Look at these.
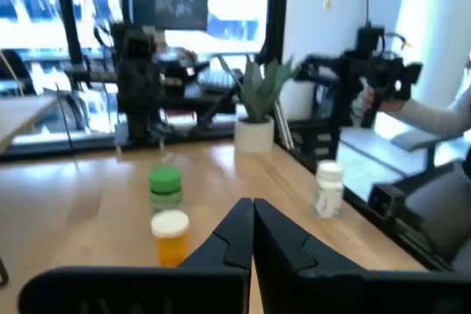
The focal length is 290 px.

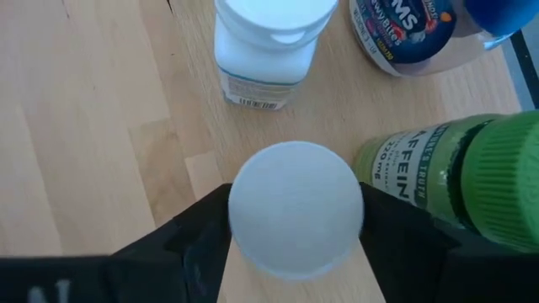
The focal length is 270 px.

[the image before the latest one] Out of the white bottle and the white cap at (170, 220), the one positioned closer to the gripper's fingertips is the white cap.
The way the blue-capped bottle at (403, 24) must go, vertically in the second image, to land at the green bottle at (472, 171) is down.
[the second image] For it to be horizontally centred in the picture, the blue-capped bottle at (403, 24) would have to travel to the left.
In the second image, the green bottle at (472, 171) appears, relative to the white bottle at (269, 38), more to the right.
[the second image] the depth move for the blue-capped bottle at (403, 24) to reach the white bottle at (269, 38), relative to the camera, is closer
